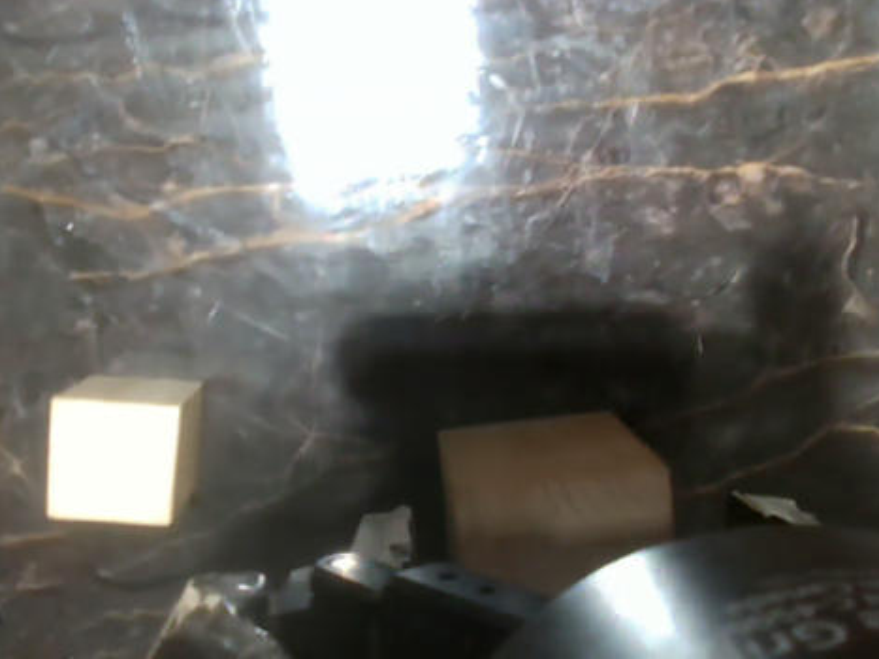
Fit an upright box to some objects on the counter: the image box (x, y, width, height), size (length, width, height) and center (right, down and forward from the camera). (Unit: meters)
- wooden cube: [47, 377, 156, 148]; [0.032, 0.031, 0.031]; [-0.077, 0.028, 0.216] m

